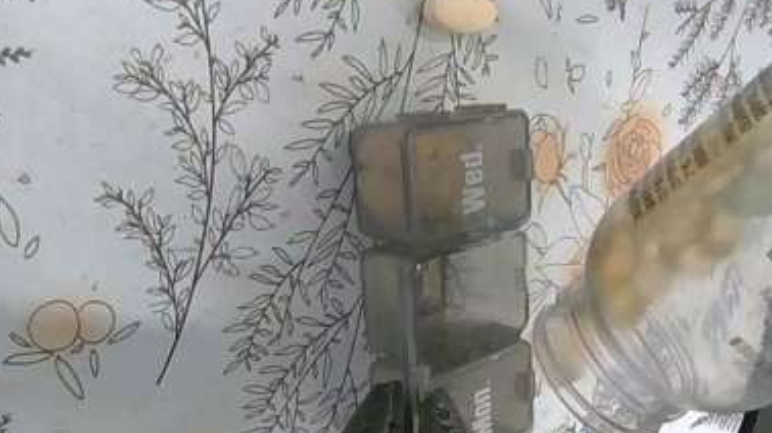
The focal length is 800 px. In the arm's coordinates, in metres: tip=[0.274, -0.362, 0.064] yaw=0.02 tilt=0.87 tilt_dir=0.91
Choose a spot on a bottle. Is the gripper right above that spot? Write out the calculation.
Bottle: at (709, 305)
Spot straight below the gripper: (286, 345)
Offset right in the picture ≈ 0.039 m
Offset up in the picture ≈ 0.022 m
Picture right, in the arm's axes = (cos(yaw), sin(yaw)) = (cos(0.02), sin(0.02)) = (1.000, 0.020)
Picture up, in the arm's axes = (-sin(yaw), cos(yaw)) = (-0.020, 1.000)
Move = offset right · picture right + offset up · picture up = 0.039 · (1.000, 0.020) + 0.022 · (-0.020, 1.000) = (0.039, 0.023) m
Goal = tip + move = (0.274, -0.362) + (0.039, 0.023) = (0.313, -0.339) m
Length of the move = √(0.039² + 0.023²) = 0.045 m
Lined up (within 0.02 m)? 0.045 ≥ 0.02, so no
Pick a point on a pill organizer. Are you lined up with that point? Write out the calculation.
Pill organizer: at (442, 174)
Spot straight below the gripper: (286, 345)
Offset right in the picture ≈ 0.024 m
Offset up in the picture ≈ 0.042 m
Picture right, in the arm's axes = (cos(yaw), sin(yaw)) = (cos(0.02), sin(0.02)) = (1.000, 0.020)
Picture up, in the arm's axes = (-sin(yaw), cos(yaw)) = (-0.020, 1.000)
Move = offset right · picture right + offset up · picture up = 0.024 · (1.000, 0.020) + 0.042 · (-0.020, 1.000) = (0.023, 0.042) m
Goal = tip + move = (0.274, -0.362) + (0.023, 0.042) = (0.297, -0.320) m
Length of the move = √(0.023² + 0.042²) = 0.048 m
Lined up (within 0.02 m)? 0.048 ≥ 0.02, so no
